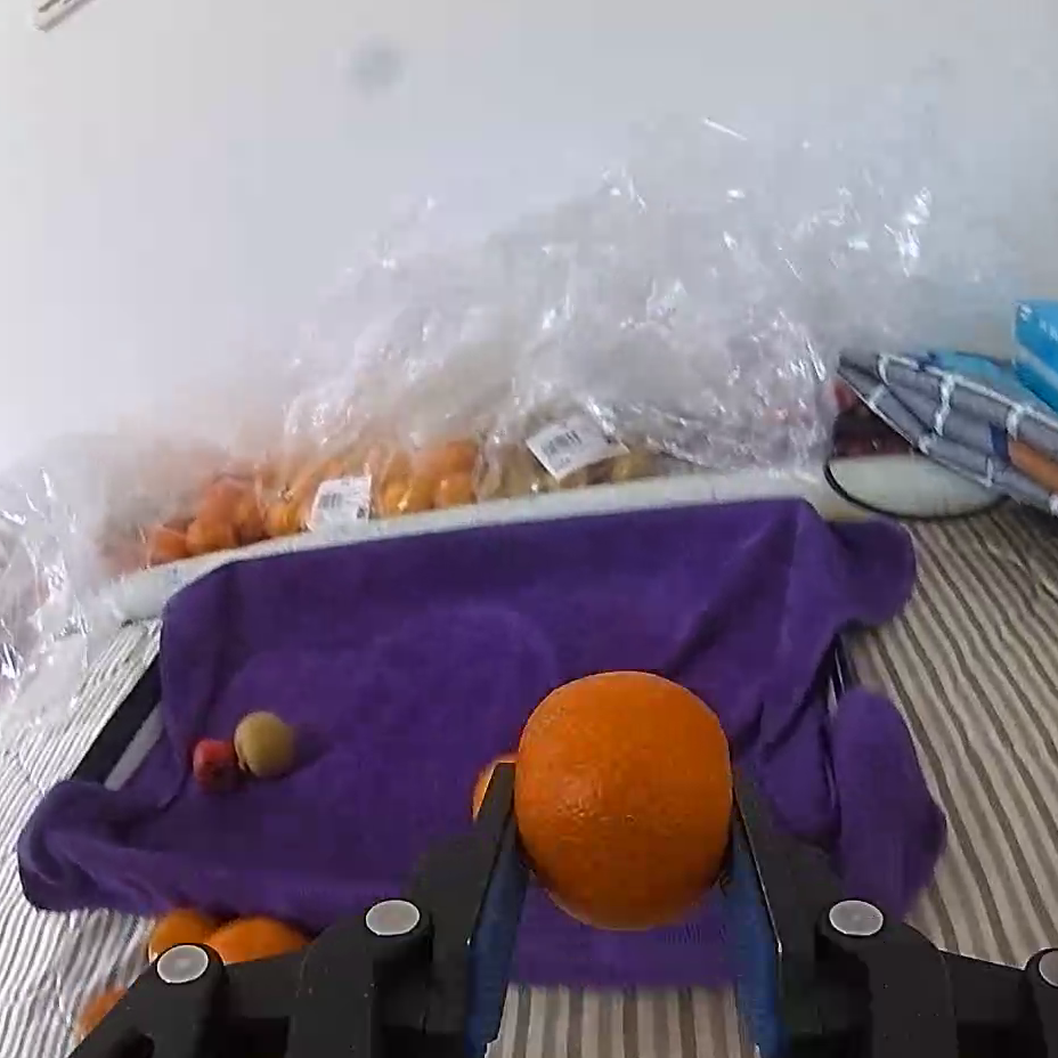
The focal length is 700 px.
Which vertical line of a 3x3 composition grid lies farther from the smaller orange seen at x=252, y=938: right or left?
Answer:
right
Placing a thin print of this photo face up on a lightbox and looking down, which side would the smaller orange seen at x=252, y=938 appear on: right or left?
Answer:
left
